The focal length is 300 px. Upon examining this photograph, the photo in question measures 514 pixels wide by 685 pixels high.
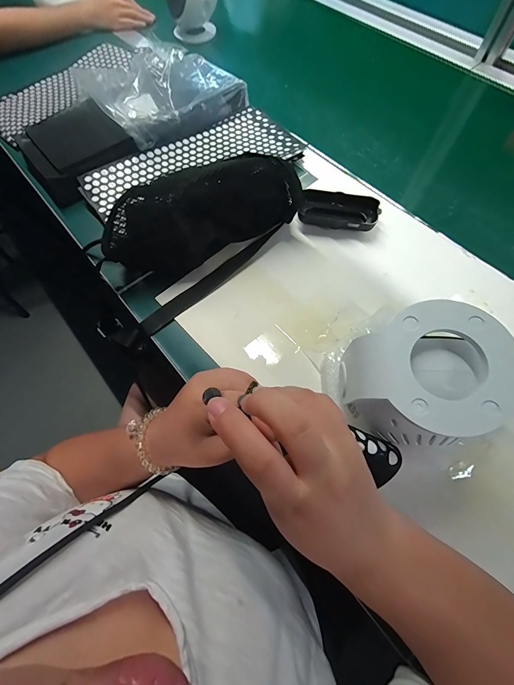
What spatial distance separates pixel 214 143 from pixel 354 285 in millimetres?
338

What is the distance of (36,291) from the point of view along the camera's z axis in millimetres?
1285

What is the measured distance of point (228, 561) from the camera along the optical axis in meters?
0.25

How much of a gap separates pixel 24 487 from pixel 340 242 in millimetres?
442

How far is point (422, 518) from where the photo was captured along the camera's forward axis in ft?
0.96

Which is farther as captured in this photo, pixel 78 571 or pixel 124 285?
pixel 124 285

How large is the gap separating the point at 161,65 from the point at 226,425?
0.58 metres

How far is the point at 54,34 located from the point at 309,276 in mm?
858

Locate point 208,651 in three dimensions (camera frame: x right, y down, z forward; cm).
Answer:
(-3.0, 19.3, 18.8)

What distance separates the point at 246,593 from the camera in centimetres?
22.6

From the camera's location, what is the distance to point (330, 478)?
0.15 metres

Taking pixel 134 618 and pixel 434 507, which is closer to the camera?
pixel 134 618

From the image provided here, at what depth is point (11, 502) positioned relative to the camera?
9.55 inches

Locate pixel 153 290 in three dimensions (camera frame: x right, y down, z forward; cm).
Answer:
(-13.5, -6.7, 39.4)

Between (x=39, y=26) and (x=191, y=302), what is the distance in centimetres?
79.7

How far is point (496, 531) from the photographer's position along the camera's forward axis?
263 mm

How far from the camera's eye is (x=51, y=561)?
20.3 centimetres

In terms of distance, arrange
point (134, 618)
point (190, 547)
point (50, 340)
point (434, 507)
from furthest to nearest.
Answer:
point (50, 340)
point (434, 507)
point (190, 547)
point (134, 618)

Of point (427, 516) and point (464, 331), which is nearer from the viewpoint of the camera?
point (464, 331)

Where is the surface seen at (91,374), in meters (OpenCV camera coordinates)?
(-0.733, 0.142, 1.332)

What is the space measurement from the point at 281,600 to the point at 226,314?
0.927 feet

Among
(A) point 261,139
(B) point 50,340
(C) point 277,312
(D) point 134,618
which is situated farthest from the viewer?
(B) point 50,340

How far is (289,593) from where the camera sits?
0.25m
